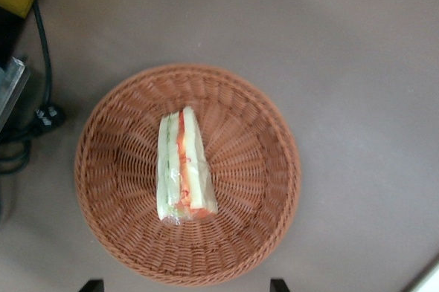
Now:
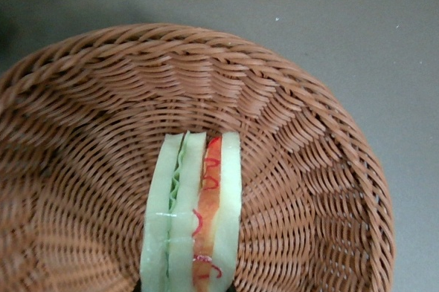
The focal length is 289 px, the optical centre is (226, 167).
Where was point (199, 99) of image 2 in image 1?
[175, 98]
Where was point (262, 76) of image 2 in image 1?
[191, 76]
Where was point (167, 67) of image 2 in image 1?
[153, 89]
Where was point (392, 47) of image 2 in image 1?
[262, 33]
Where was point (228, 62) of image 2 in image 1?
[176, 77]
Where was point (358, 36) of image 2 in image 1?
[242, 35]
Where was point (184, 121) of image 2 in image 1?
[171, 111]
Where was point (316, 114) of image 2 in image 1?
[225, 84]
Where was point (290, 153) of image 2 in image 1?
[225, 107]
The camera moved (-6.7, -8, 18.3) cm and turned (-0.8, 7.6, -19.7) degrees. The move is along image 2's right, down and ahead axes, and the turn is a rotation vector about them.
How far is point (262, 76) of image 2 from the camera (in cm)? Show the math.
In image 1: (191, 76)
Lens distortion: small
Without the rotation = (191, 76) rotated by (0.8, -7.6, 19.7) degrees = (186, 57)
Disparity in x = 186 - 262 = -76 px
Pixels from centre = 186 - 226 = -40 px
Depth = (focal length · move right - pixels from centre · move ahead) / disparity = (289 · (-6.7) - (-40) · 18.3) / (-76) = (-1936.3 - (-732)) / (-76) = -1204.3 / (-76) = 15.8 cm
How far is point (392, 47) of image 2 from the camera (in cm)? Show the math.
In image 1: (262, 33)
Lens distortion: small
Without the rotation = (262, 33) rotated by (0.8, -7.6, 19.7) degrees = (267, 44)
Disparity in x = 267 - 392 = -125 px
Pixels from centre = 267 - 226 = 41 px
Depth = (focal length · move right - pixels from centre · move ahead) / disparity = (289 · (-6.7) - 41 · 18.3) / (-125) = (-1936.3 - 750.3) / (-125) = -2686.6 / (-125) = 21.5 cm
